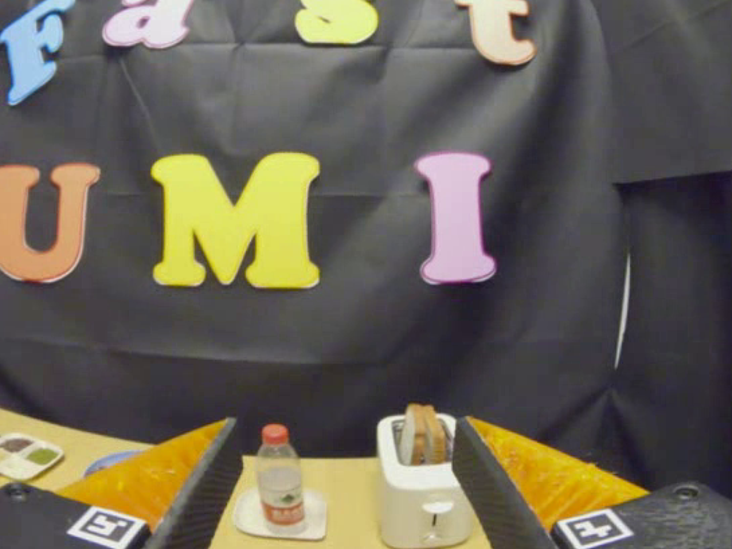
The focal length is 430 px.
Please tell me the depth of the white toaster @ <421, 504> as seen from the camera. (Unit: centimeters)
It's 43.5cm away.

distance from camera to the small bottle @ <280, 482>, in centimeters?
Close to 47.2cm.

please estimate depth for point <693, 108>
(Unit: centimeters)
Its depth is about 55.5cm.

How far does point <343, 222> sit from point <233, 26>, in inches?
Close to 23.0in.

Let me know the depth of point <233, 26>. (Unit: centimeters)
Point <233, 26> sits about 79.4cm away.

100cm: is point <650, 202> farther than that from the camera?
nope

